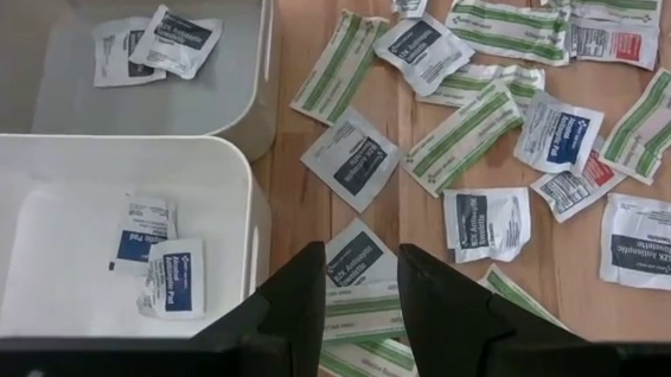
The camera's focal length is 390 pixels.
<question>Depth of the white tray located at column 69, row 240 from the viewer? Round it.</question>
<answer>26 centimetres</answer>
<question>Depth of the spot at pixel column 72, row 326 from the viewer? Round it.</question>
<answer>24 centimetres</answer>
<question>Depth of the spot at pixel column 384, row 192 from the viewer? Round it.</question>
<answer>26 centimetres</answer>
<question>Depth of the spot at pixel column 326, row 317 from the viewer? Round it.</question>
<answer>23 centimetres</answer>
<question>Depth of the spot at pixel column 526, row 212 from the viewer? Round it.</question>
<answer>24 centimetres</answer>
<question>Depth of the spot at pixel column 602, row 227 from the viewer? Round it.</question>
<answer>24 centimetres</answer>
